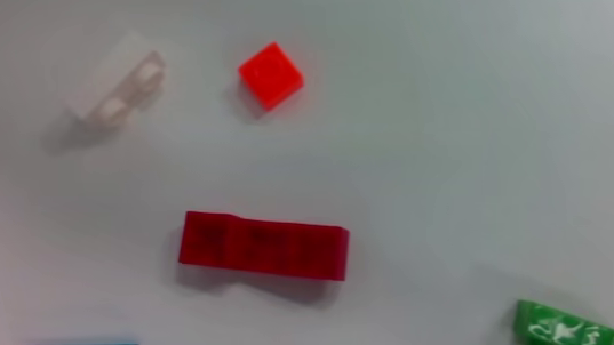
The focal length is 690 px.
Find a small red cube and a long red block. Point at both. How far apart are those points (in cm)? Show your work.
Small red cube: pixel (272, 77), depth ≈ 22.2 cm
Long red block: pixel (262, 245), depth ≈ 20.8 cm
Offset in the image plane ≈ 5.1 cm
Depth offset = 22.2 - 20.8 = 1.4 cm
Total distance = √(offset in the image plane² + depth offset²) = √(5.1² + 1.4²) = 5.3 cm
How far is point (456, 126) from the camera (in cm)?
22.4
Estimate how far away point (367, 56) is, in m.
0.23
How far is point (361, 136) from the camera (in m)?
0.22
